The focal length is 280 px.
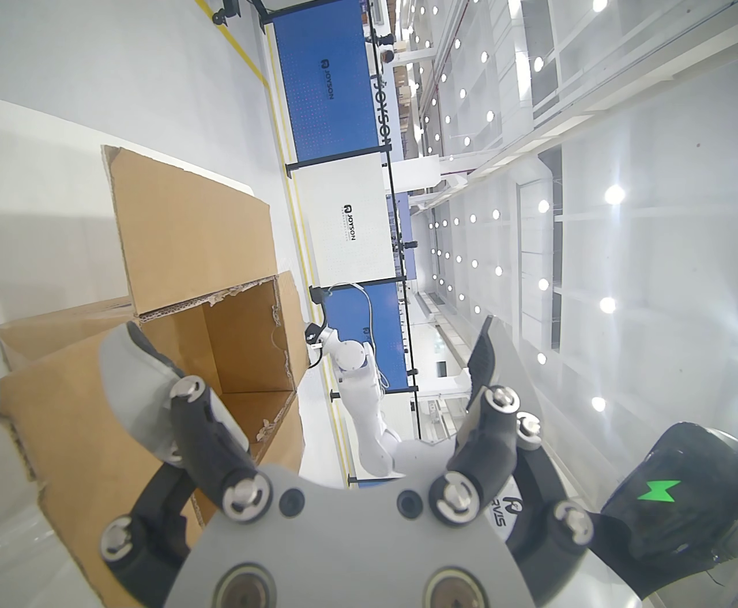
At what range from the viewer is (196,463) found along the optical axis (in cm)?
7.0

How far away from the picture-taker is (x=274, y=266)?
45.5 centimetres

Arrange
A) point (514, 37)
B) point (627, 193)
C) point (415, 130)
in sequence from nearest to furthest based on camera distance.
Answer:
point (627, 193) < point (514, 37) < point (415, 130)

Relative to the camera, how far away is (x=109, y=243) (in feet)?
1.106

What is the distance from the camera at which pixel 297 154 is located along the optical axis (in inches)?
116.00

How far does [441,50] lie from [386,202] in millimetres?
5631

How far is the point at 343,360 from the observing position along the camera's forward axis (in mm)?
679

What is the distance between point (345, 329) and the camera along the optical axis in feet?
11.313

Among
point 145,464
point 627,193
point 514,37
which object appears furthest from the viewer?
point 514,37

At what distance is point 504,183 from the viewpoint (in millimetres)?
5469

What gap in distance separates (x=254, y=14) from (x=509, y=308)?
618.3 cm

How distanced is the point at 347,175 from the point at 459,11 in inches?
207.47

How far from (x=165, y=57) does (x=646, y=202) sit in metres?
4.904

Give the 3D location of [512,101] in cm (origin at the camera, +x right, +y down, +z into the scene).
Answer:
(267.1, -346.1, 438.2)

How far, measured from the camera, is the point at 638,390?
3.477 metres

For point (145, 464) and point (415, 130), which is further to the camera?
point (415, 130)

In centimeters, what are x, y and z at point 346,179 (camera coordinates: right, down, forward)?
(-6.3, -138.7, 294.7)

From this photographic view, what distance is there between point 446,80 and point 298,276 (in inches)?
262.24

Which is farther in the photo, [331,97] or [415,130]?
[415,130]

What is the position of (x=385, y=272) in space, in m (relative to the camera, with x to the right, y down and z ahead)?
(0.375, -0.424, 3.181)

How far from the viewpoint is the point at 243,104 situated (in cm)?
214.8

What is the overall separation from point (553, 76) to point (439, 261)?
4.455 meters
